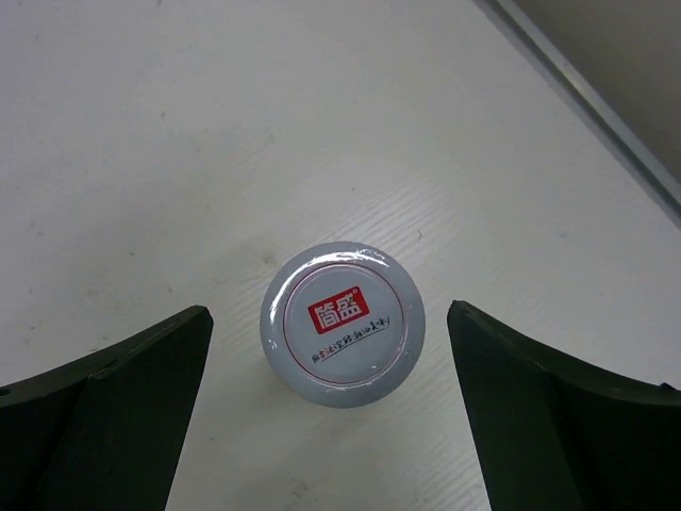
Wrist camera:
### Range to the metal strip at (x=597, y=108)?
[A] 0.175 metres
[B] 0.288 metres
B

### Distance of point (x=518, y=243) from camera < 0.2 metres?
[A] No
[B] Yes
A

### Range to point (x=344, y=96)?
[A] 0.152 metres
[B] 0.282 metres
B

### Between point (x=525, y=35) and point (x=500, y=280), which is nearer the lens?
[A] point (x=525, y=35)
[B] point (x=500, y=280)
B

### Depth estimate for point (x=614, y=423), please.
[A] 0.112 metres
[B] 0.058 metres
B

